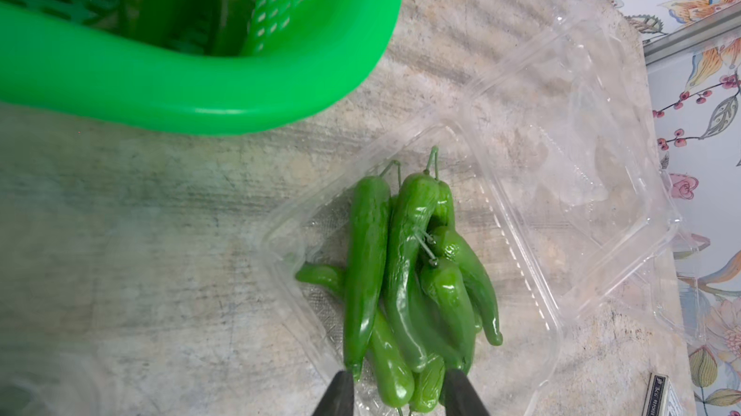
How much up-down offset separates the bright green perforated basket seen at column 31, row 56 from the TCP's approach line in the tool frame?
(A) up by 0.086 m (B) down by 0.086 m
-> (A) up by 0.086 m
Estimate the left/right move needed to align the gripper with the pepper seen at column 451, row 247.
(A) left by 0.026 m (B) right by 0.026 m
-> (B) right by 0.026 m
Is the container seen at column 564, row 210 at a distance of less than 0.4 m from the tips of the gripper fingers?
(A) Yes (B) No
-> (A) Yes
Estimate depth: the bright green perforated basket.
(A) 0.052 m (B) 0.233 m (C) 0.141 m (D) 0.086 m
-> (A) 0.052 m
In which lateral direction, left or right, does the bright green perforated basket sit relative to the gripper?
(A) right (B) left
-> (B) left
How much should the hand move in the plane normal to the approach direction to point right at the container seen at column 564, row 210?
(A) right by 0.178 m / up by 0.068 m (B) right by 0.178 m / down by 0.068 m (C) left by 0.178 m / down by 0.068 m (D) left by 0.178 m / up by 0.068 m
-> (B) right by 0.178 m / down by 0.068 m
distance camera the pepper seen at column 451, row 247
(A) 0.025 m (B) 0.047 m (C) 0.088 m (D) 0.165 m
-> (D) 0.165 m
